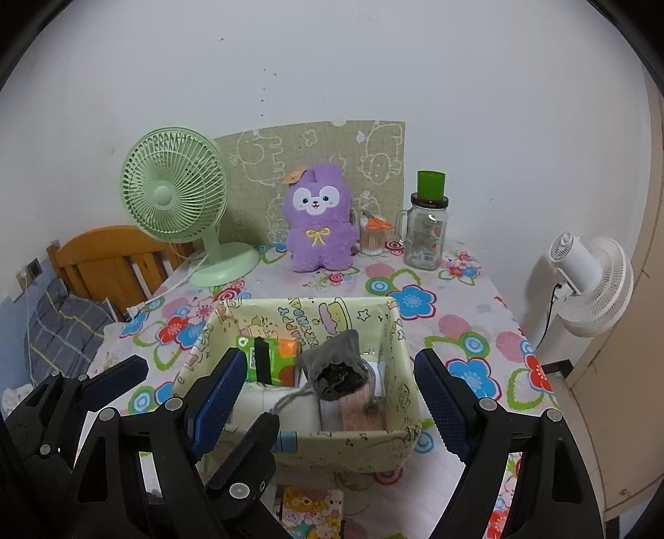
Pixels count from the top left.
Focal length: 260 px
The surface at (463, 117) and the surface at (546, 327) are 58.2 centimetres apart.
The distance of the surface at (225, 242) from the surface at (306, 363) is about 49.3 centimetres.
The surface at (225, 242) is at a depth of 63.0 centimetres.
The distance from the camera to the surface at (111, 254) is 62.8 centimetres.
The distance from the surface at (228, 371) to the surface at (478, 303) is 41.0 centimetres.
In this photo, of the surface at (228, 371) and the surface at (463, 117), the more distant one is the surface at (463, 117).
